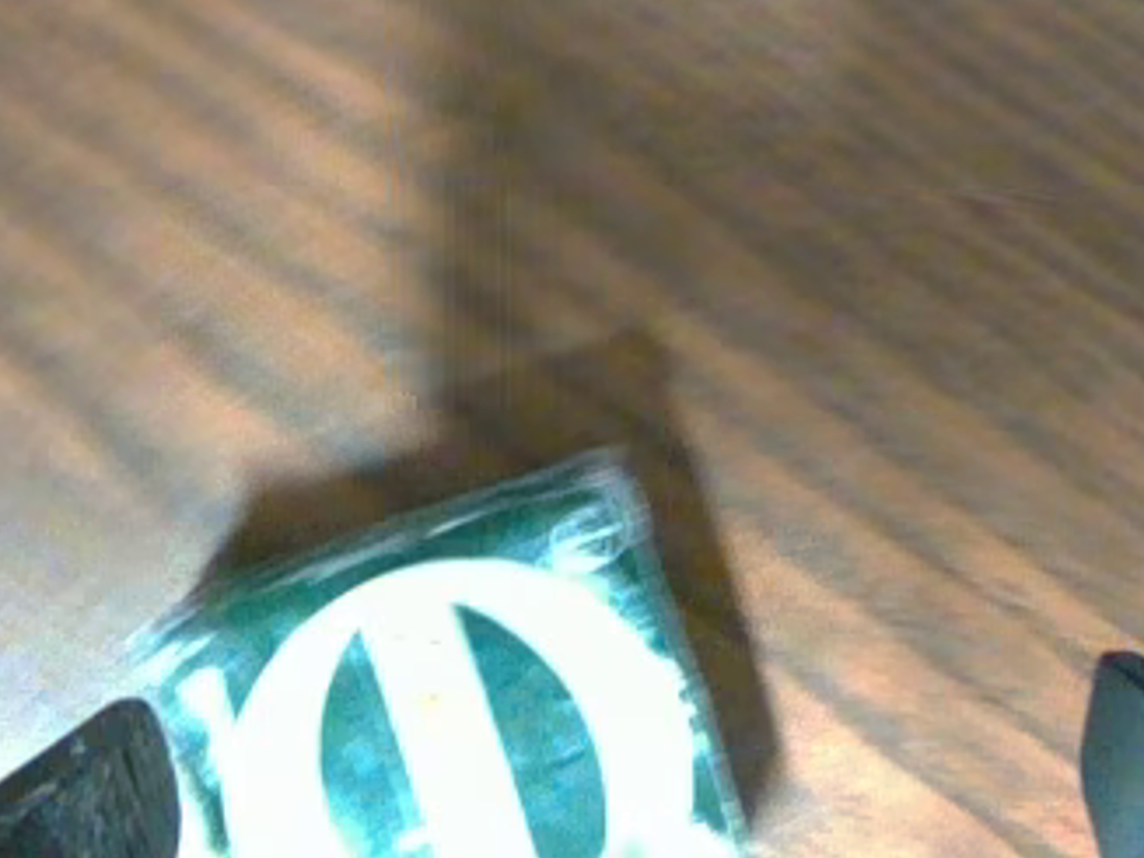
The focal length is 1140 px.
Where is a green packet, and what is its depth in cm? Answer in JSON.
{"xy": [435, 705], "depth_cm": 13.4}
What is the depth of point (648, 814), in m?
0.135
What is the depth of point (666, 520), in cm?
16.4
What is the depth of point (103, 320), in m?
0.159
